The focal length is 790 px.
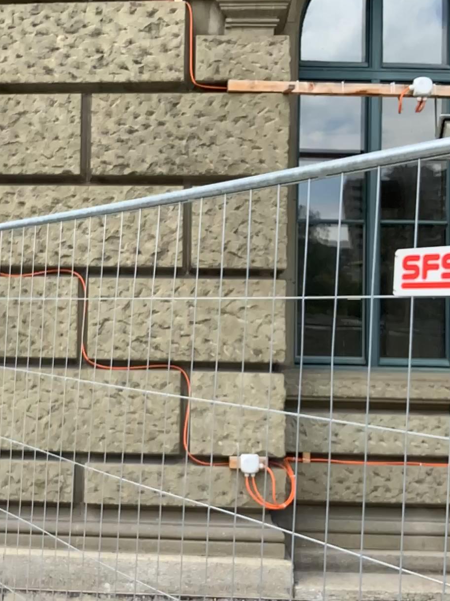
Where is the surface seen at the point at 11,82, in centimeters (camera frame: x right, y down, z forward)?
(-120, -123, 442)

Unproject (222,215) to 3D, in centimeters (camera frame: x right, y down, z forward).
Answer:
(-2, -46, 429)

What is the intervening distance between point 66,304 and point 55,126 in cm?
105

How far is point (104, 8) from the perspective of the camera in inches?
174

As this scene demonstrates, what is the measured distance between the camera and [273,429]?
4.27m

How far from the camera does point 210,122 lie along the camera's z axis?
437 centimetres

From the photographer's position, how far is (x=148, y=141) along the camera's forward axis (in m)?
4.36

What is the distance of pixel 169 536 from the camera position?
4171 millimetres

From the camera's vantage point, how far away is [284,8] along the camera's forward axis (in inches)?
173

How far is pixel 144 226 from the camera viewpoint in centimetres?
427

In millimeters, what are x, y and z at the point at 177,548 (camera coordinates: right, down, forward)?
(-252, 1320, 4160)

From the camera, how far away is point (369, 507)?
14.9ft

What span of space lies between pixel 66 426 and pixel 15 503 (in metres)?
0.54

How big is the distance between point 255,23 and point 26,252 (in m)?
1.77

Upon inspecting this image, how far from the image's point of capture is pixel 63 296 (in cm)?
408
